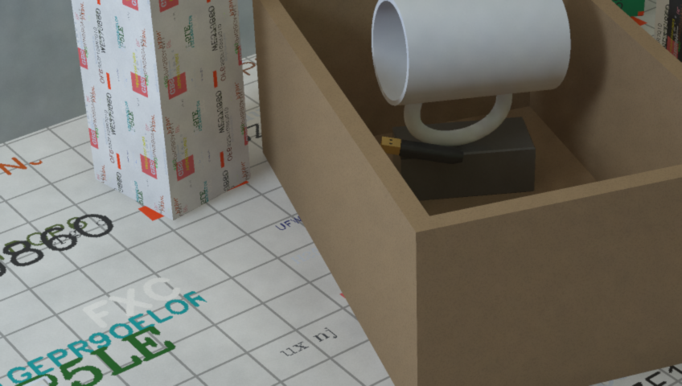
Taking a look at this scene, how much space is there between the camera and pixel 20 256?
0.969 m

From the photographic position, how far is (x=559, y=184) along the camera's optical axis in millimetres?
1012

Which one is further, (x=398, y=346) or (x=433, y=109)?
(x=433, y=109)

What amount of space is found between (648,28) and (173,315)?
1.580 ft

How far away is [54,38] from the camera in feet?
4.585

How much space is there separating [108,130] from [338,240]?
18.7 centimetres

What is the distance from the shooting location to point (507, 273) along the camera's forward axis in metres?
0.789

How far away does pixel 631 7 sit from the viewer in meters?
1.217

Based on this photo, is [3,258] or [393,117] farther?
[393,117]

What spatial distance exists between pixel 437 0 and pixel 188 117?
16.9 centimetres

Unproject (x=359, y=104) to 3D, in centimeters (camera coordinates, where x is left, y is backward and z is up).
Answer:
(-1.2, -105.7, 5.9)

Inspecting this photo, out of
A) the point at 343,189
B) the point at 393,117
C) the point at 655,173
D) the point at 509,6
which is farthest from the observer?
the point at 393,117

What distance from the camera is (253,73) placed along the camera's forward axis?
45.79 inches

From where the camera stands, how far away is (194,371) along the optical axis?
34.13 inches

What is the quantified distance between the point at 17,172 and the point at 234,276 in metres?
0.198

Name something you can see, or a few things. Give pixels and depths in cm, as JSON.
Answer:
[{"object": "block", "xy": [479, 166], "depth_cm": 99.1}]

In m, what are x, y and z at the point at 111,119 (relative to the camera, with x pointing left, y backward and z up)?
(0.144, -0.998, 0.046)

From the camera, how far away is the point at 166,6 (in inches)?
36.53
